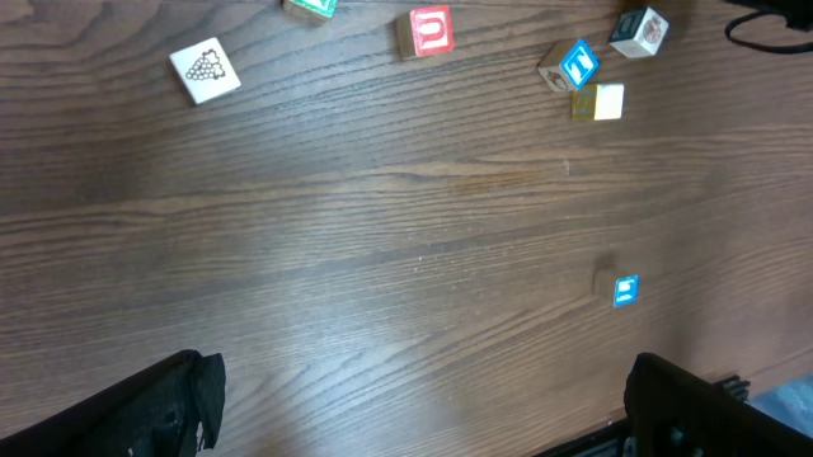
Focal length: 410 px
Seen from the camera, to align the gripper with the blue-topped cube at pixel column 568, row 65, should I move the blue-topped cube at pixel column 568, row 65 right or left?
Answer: left
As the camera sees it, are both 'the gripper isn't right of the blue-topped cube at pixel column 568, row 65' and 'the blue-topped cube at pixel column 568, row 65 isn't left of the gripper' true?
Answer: yes
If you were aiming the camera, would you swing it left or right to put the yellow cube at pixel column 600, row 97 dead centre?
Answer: right
